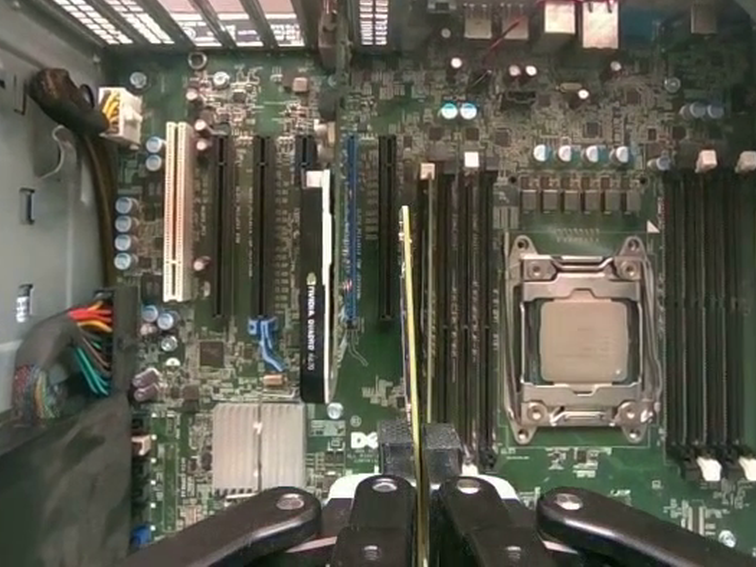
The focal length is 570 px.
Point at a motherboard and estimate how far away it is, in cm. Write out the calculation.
Pixel: (540, 167)
Edges: (145, 302), (748, 293)
Size in pixels = sqrt((748 - 145)**2 + (302 - 293)**2) = 603 px
True size ~ 30.1 cm
Distance = focal length * true size / size in pixels = 570 * 30.1 / 603 = 28.5 cm
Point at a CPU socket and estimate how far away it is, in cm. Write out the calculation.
Pixel: (578, 343)
Edges: (581, 256), (581, 426)
Size in pixels = 426 - 256 = 170 px
True size ~ 8.4 cm
Distance = focal length * true size / size in pixels = 570 * 8.4 / 170 = 28.2 cm
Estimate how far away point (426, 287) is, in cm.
28.0
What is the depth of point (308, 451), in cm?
28.2
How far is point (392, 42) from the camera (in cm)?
27.4
